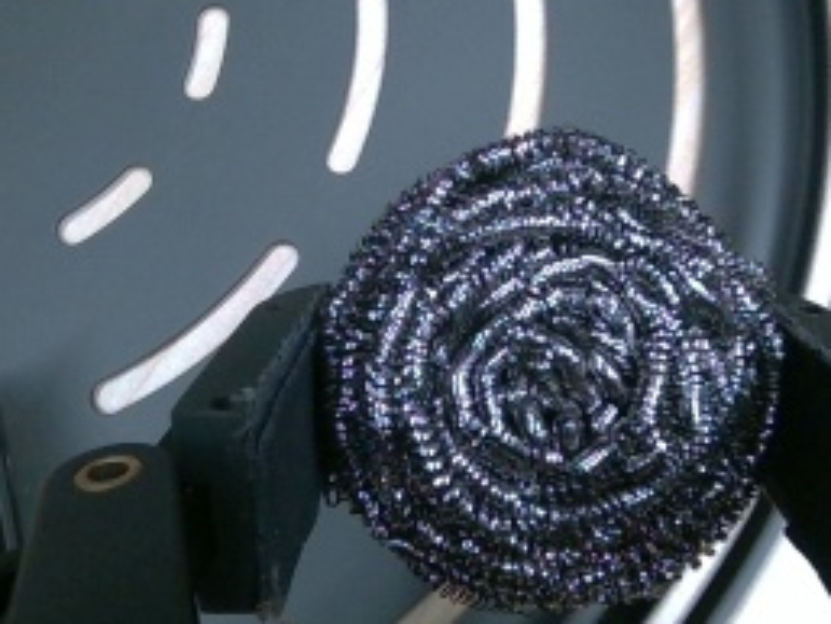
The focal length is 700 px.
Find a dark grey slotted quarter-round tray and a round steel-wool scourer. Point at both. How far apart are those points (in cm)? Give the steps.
Dark grey slotted quarter-round tray: pixel (66, 40), depth ≈ 17.8 cm
Round steel-wool scourer: pixel (554, 337), depth ≈ 8.1 cm
Offset across the image ≈ 13.3 cm
Depth offset = 17.8 − 8.1 = 9.7 cm
Distance = √(offset across the image² + depth offset²) = √(13.3² + 9.7²) = 16.5 cm
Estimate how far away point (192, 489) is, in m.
0.069
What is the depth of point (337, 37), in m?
0.179
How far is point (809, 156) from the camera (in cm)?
17.3
